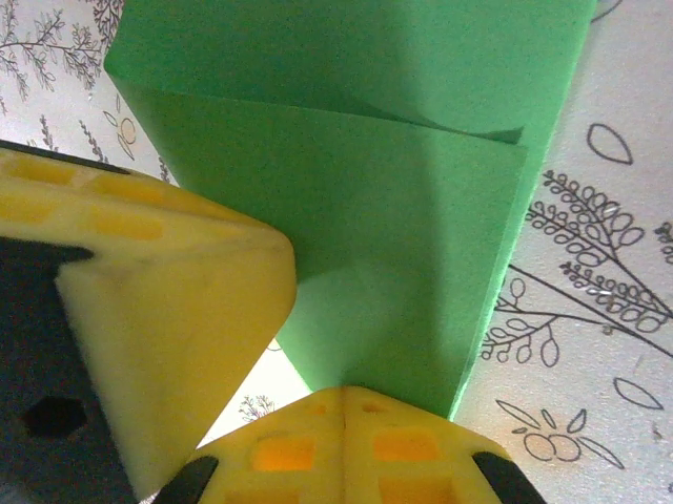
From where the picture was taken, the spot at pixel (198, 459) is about 6.2 centimetres away.
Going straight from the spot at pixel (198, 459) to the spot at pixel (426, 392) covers 4.3 centimetres.
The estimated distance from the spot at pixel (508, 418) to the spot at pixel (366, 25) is 7.2 centimetres.
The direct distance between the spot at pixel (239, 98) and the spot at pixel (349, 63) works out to 2.8 centimetres.
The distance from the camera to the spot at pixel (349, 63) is 6.9 centimetres.
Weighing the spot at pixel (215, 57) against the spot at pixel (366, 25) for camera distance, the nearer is the spot at pixel (366, 25).
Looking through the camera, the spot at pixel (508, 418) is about 7.3 centimetres away.
